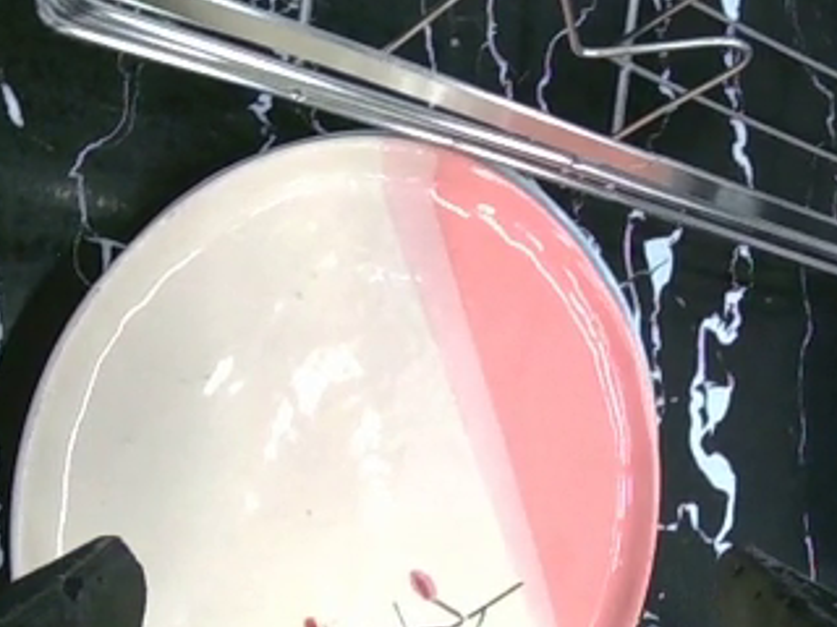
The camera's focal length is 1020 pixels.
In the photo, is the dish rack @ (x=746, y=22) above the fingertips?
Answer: Yes.
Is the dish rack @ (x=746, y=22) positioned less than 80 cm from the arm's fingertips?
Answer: Yes.
